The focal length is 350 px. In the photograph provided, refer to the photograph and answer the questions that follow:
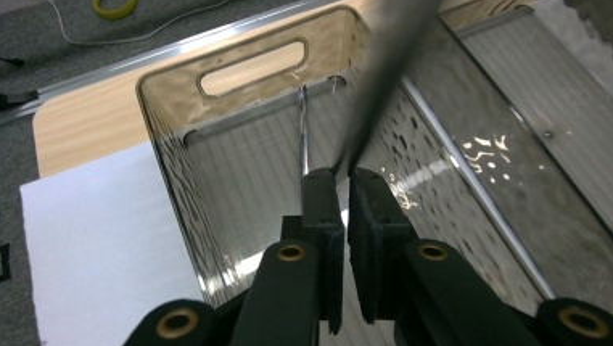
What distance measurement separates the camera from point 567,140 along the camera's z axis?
0.281 m

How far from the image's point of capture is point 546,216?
0.707ft

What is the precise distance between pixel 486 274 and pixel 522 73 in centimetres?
20.0

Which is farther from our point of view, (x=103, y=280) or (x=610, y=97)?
(x=610, y=97)

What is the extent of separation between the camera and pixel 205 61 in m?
0.233

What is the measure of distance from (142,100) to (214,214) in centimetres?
9.6

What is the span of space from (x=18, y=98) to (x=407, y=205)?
129.8 cm

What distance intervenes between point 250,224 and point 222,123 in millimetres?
92

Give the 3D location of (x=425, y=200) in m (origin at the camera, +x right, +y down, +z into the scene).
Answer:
(0.085, 0.019, 0.247)

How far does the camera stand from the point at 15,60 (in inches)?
45.82

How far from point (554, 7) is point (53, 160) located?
474mm

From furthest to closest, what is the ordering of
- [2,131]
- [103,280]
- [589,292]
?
1. [2,131]
2. [103,280]
3. [589,292]

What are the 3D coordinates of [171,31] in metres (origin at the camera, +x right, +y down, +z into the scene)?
(-0.464, -0.486, 1.200)

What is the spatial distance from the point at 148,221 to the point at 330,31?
0.645 feet

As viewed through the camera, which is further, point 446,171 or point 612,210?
point 612,210

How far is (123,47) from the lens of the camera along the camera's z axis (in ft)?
3.847

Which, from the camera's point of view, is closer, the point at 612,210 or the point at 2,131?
the point at 612,210

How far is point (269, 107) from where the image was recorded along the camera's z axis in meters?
0.298

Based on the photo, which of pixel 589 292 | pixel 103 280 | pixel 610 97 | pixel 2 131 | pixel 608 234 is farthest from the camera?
pixel 2 131

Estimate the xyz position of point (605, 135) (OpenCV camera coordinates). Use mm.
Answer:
(247, -31, 281)

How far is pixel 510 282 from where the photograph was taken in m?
0.188

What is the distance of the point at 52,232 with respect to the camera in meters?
0.265

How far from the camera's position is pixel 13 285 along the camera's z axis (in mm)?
900
